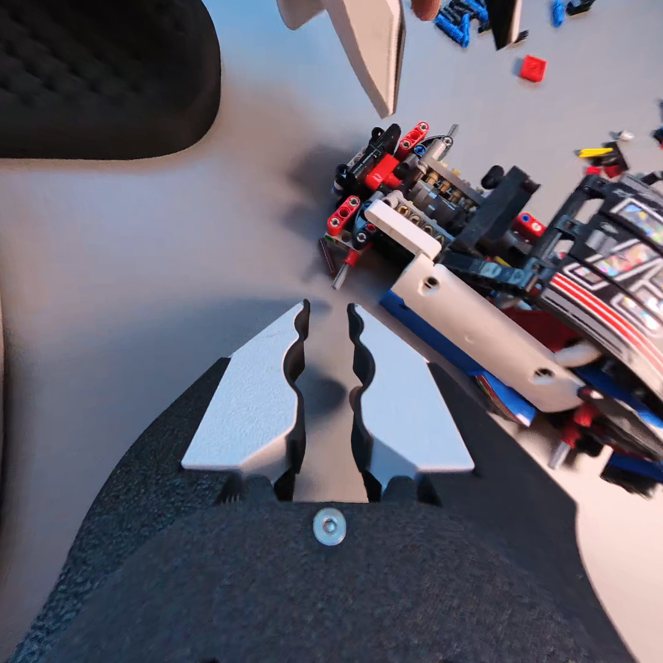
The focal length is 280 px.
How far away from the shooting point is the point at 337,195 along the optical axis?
6.52 inches

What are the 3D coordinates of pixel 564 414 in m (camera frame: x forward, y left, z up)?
(0.153, -0.128, -0.046)

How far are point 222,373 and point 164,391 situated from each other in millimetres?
85

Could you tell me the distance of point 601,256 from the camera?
109mm

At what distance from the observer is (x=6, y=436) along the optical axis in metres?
0.140

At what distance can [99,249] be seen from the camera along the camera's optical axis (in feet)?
0.524

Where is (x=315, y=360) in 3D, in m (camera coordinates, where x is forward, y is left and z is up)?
(0.161, 0.009, -0.017)

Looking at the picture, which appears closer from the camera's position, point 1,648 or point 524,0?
point 1,648

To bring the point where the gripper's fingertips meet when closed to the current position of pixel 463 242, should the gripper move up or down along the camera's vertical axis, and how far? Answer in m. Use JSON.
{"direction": "up", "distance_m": 0.025}

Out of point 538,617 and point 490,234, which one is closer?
point 538,617

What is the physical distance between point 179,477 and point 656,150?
35.5 centimetres

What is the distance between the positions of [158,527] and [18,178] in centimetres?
22.4

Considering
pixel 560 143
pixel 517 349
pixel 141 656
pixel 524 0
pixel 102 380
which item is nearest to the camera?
pixel 141 656

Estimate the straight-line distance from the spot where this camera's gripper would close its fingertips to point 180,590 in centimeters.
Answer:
12.5

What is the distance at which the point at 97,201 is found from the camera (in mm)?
164

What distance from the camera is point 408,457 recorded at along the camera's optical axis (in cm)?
6.5

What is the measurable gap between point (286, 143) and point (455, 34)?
0.511ft

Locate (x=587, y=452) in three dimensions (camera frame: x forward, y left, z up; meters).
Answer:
(0.160, -0.147, -0.070)

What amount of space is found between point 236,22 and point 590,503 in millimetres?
382

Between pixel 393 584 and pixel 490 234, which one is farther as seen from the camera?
pixel 490 234

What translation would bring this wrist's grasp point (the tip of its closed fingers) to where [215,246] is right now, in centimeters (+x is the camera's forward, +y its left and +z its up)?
(1.4, 6.9, 3.6)

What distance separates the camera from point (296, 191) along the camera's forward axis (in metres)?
0.177

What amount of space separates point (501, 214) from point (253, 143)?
0.505 feet

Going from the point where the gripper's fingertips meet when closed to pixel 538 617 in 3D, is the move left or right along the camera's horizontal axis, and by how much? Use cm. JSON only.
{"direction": "right", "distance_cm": 3.0}

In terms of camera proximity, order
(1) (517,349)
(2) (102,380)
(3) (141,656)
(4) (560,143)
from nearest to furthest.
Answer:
1. (3) (141,656)
2. (1) (517,349)
3. (2) (102,380)
4. (4) (560,143)

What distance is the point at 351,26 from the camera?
9.2cm

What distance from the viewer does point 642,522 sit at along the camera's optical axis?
16.1cm
